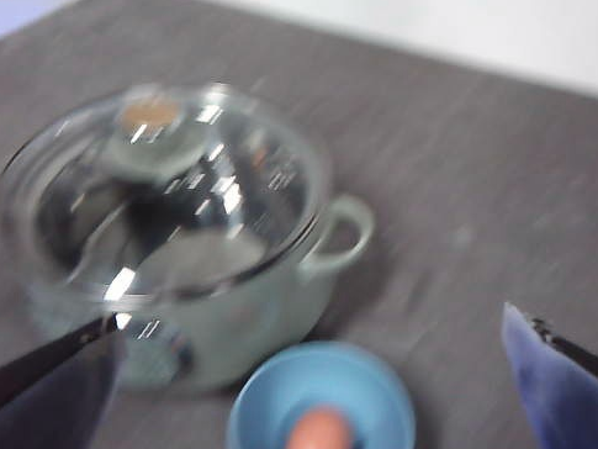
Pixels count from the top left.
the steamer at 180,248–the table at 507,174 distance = 36.7 centimetres
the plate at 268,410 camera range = 40.9 centimetres
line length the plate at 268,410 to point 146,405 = 10.4 centimetres
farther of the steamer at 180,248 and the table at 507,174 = The table
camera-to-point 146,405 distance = 44.5 centimetres
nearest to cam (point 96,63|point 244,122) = Point 244,122
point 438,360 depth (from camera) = 46.4 centimetres
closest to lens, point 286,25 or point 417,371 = Point 417,371
